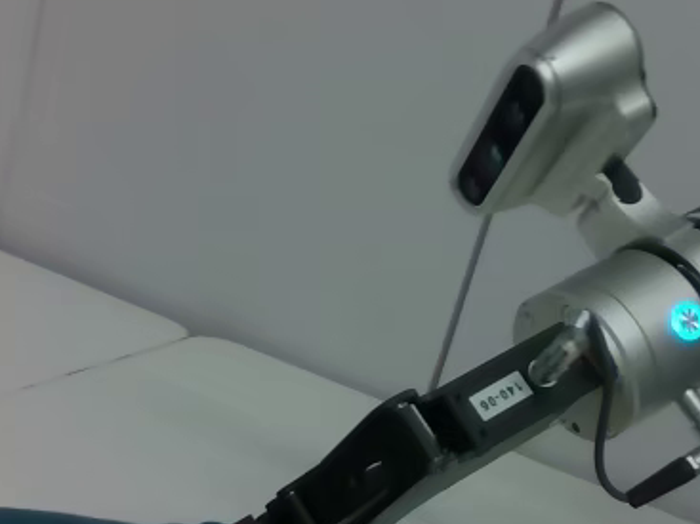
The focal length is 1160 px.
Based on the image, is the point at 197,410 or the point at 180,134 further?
the point at 180,134

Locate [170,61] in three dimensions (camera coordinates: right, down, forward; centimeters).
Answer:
(-13.0, -14.5, 85.4)

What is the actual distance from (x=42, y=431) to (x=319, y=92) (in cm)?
33.8

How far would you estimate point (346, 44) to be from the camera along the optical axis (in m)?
0.814

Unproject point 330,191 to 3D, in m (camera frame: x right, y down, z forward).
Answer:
(-0.014, -0.050, 0.827)

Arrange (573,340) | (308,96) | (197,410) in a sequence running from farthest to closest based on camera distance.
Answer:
1. (308,96)
2. (197,410)
3. (573,340)

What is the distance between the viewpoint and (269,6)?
2.714ft

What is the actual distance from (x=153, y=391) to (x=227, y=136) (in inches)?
8.96

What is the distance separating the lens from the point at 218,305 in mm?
859

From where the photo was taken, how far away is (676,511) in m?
0.761

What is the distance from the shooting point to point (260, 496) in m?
0.591

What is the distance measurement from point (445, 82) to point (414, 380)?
0.207 m

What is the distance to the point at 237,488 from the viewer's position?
59.3cm

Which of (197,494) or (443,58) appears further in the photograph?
(443,58)

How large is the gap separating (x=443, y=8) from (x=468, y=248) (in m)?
0.161

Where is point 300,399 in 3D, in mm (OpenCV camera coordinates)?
(-33, 91, 766)

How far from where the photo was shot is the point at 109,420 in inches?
24.92

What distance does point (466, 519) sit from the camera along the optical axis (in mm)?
644

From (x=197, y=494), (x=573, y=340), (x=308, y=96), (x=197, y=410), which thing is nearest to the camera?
(x=573, y=340)

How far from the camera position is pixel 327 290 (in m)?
0.834

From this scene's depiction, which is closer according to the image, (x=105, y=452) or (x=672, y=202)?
(x=105, y=452)

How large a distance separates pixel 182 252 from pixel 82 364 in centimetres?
17.5

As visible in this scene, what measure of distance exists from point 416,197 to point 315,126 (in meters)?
0.088
